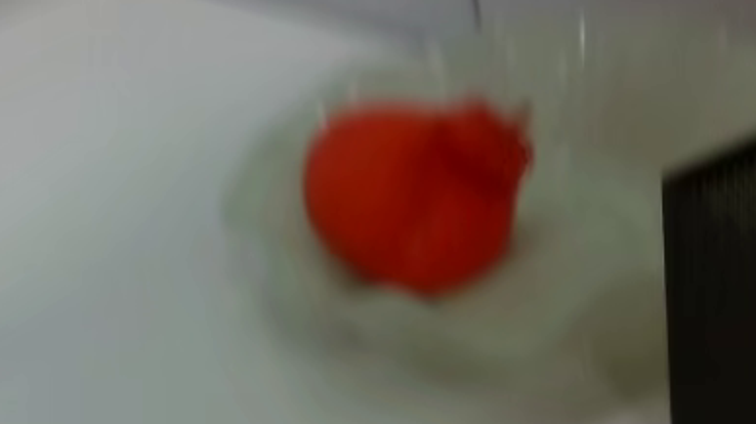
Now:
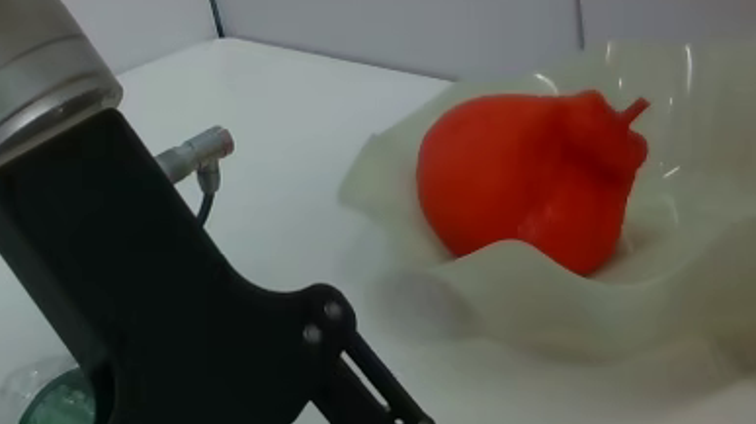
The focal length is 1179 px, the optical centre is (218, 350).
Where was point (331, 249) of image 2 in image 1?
[225, 240]
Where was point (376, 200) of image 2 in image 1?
[260, 216]
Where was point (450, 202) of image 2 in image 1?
[334, 221]
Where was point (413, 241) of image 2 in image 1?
[297, 268]
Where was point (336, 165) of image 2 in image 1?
[233, 131]
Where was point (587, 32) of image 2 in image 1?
out of view
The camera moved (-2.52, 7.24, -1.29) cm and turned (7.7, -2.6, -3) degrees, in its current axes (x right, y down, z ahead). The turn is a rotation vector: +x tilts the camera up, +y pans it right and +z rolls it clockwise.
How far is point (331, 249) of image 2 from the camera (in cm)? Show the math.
In image 1: (225, 240)
Lens distortion: small
Corrected for the turn = (225, 240) rotated by (-7.7, 2.6, 3) degrees = (280, 401)
Shift in y = 401 - 249 = 152 px
Pixels from centre = 401 - 350 = 51 px
Depth = (focal length * move down - pixels from centre * move ahead) / shift = (1179 * 7.24 - 51 * (-1.29)) / 152 = (8535.96 - (-65.79)) / 152 = 8601.75 / 152 = 56.6 cm
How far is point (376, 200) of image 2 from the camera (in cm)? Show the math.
In image 1: (260, 216)
Lens distortion: small
Corrected for the turn = (260, 216) rotated by (-7.7, 2.6, 3) degrees = (316, 379)
Shift in y = 379 - 200 = 179 px
Pixels from centre = 379 - 350 = 29 px
Depth = (focal length * move down - pixels from centre * move ahead) / shift = (1179 * 7.24 - 29 * (-1.29)) / 179 = (8535.96 - (-37.41)) / 179 = 8573.37 / 179 = 47.9 cm
